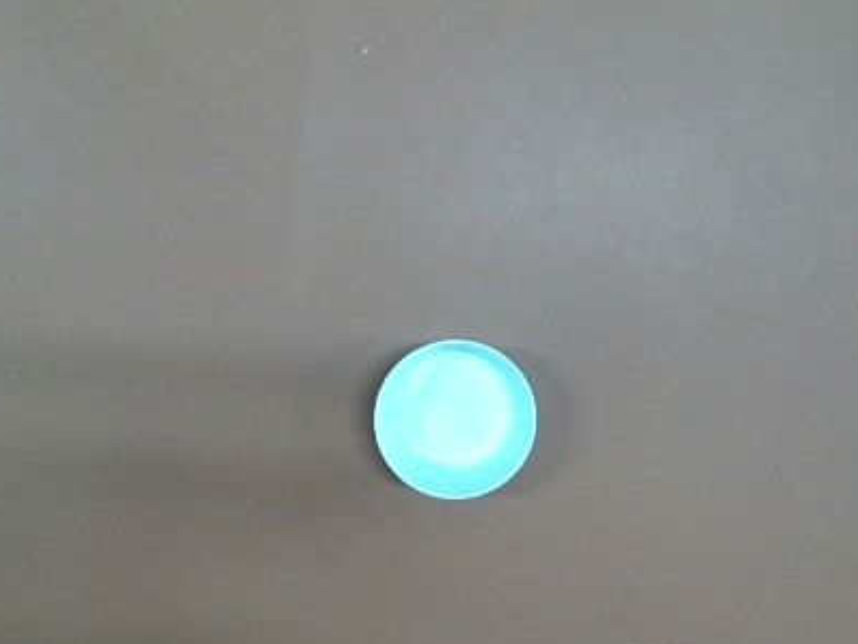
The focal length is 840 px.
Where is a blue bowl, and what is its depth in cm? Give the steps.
Pixel: (452, 409)
Edge pixels: (374, 419), (534, 419)
Span in pixels = 534 - 374 = 160 px
Real span: about 12.1 cm
Depth = focal length * real span / span in pixels = 840 * 12.1 / 160 = 63.5 cm
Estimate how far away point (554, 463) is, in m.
0.667
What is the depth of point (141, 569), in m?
0.682
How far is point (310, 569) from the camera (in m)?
0.680
